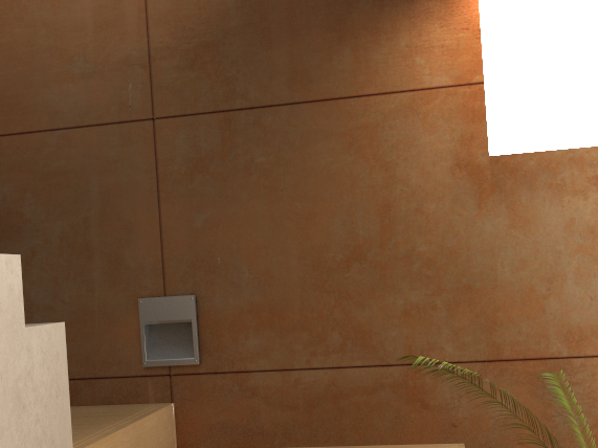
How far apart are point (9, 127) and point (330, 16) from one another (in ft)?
4.29

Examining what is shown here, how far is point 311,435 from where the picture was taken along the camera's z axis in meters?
3.36

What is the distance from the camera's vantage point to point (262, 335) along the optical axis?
11.2 ft

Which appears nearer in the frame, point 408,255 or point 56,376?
point 56,376

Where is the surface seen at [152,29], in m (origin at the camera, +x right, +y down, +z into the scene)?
(-0.56, -0.73, 3.53)

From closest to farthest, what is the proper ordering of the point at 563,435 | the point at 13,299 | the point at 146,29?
the point at 13,299 → the point at 563,435 → the point at 146,29

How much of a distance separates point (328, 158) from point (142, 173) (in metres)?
0.70

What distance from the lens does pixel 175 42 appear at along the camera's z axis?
11.5ft

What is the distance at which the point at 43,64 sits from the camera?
3.59 meters

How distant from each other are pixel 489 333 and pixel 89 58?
1809 mm

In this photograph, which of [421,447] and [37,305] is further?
[37,305]

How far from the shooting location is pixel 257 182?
344 cm

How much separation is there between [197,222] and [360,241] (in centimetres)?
61

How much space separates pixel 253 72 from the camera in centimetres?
346

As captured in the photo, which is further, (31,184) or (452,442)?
(31,184)

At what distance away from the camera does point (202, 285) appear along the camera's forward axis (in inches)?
136

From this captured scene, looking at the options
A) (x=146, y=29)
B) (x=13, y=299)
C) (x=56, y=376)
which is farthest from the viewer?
(x=146, y=29)

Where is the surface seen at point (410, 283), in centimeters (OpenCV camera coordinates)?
(39, 21, 334)

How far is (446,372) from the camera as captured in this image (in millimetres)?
2978

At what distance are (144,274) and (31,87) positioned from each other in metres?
0.86

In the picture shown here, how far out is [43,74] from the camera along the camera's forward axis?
141 inches

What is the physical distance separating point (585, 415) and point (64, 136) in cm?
216

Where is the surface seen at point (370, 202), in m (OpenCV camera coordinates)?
(0.25, -0.08, 3.38)
